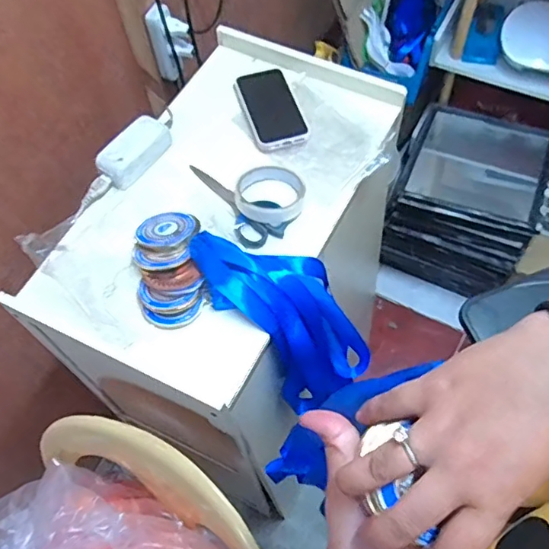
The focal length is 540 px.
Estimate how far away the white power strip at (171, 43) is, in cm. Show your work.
Endpoints: (155, 3), (177, 83)
True size ≈ 13.3 cm
Size in the image = √((177 - 155)² + (83 - 3)²) = 83 px
Depth = focal length · true size / size in the image = 540 · 13.3 / 83 = 86.5 cm
